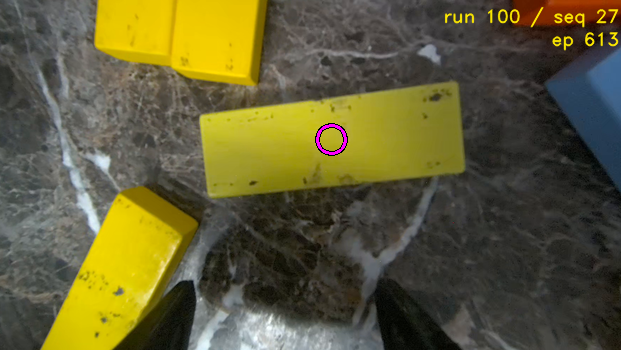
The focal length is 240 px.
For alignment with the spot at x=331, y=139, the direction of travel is right.
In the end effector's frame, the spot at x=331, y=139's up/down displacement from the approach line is 5.5 centimeters up.
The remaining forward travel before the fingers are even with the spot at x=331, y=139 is 1.4 centimeters.
